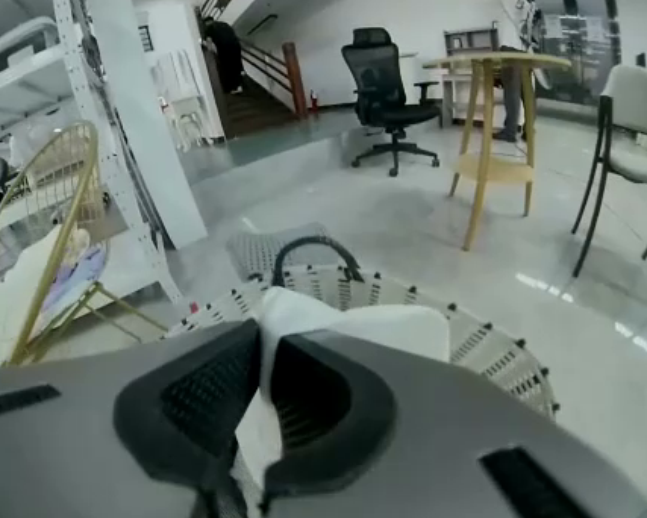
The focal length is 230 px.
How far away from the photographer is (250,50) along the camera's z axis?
3586 mm

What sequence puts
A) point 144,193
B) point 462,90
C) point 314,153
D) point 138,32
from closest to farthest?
point 138,32
point 144,193
point 314,153
point 462,90

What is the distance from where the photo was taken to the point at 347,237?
110.7 cm

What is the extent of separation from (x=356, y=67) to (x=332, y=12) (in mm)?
3184

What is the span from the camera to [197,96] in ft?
7.791

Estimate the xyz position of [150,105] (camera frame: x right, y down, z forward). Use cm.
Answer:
(-80.0, -71.9, 73.1)

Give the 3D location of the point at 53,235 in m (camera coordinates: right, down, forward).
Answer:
(-0.530, -0.017, 0.266)

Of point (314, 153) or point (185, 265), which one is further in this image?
point (314, 153)

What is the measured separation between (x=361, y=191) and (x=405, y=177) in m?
0.375

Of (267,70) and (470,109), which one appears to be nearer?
(470,109)

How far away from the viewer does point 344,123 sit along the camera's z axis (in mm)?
2212

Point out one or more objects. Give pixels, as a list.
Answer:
- cloth (350, 327)

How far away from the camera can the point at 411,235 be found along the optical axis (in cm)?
106.1

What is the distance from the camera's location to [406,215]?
1.191 meters

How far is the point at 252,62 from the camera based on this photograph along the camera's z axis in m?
3.559

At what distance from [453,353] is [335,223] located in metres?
0.982

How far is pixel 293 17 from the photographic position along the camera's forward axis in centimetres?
328.5

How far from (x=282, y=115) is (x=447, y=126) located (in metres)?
2.602
